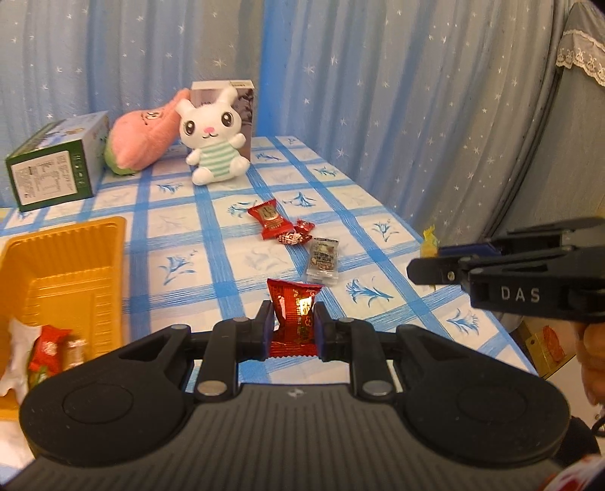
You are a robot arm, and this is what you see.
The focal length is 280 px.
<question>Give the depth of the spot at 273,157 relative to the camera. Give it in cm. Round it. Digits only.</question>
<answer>69</answer>
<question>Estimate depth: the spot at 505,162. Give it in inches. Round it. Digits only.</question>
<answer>37</answer>
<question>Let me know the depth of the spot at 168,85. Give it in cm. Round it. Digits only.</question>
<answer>70</answer>
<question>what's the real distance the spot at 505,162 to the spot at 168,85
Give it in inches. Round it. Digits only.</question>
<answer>52</answer>
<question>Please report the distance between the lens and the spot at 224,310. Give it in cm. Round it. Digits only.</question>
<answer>33</answer>
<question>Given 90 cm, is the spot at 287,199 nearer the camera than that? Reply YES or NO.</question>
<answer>YES</answer>
